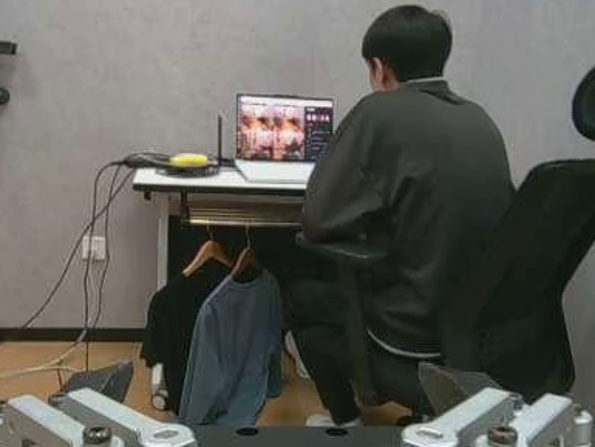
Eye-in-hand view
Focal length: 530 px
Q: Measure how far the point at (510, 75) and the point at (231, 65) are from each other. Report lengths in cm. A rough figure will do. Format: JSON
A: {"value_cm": 94}
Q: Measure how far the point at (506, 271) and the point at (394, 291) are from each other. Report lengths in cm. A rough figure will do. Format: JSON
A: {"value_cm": 25}
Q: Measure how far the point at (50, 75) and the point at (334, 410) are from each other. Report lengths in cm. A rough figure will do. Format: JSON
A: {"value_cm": 140}
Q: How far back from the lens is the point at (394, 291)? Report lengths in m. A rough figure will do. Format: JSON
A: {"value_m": 1.17}
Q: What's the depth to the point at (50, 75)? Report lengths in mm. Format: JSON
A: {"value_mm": 1713}
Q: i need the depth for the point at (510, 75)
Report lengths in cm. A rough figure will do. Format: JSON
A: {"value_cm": 184}
